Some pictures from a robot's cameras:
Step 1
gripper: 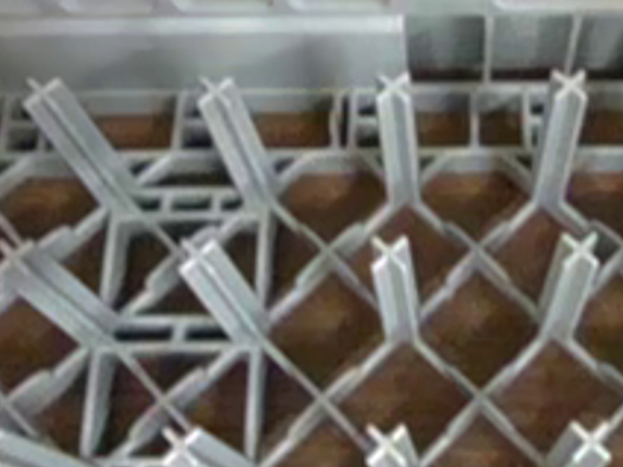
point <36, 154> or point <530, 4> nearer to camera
Point <530, 4>.
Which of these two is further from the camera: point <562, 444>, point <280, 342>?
Point <280, 342>.
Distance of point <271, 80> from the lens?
38.2cm.
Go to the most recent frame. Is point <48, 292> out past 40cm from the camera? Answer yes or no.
No.
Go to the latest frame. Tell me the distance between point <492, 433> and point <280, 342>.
8.3cm.
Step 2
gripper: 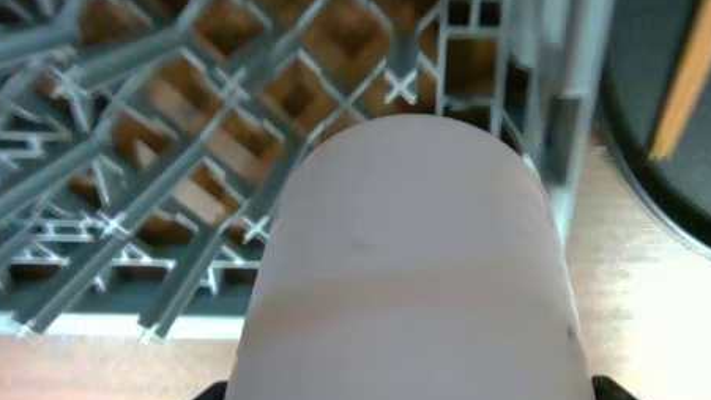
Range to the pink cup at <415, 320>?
7.3cm.
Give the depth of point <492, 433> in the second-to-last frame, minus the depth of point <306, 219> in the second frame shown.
23.2cm.
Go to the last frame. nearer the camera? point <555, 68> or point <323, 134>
Point <555, 68>.
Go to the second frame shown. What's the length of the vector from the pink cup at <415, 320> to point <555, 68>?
12.5cm.
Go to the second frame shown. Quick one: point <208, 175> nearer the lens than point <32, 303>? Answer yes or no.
No.
